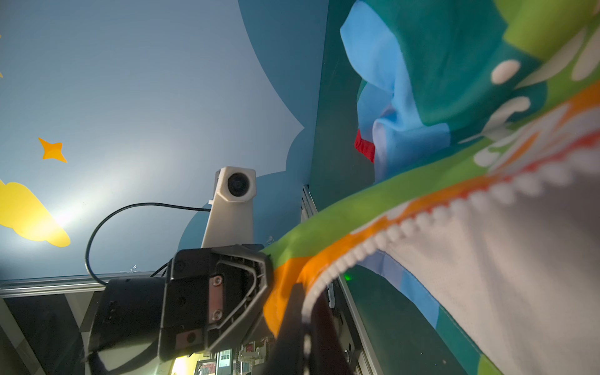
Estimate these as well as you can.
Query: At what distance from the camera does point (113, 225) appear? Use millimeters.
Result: 601
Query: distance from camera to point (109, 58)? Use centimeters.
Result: 46
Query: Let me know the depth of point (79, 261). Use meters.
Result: 0.62
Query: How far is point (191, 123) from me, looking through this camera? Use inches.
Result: 21
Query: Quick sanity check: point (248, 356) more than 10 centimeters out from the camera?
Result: No
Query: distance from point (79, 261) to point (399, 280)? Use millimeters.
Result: 881
